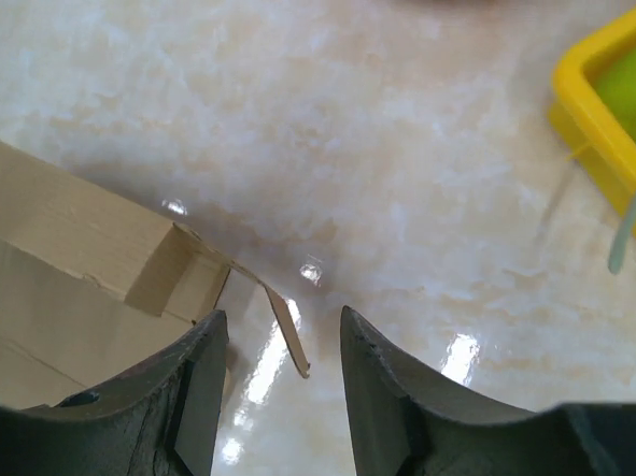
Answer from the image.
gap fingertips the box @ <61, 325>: 27 centimetres
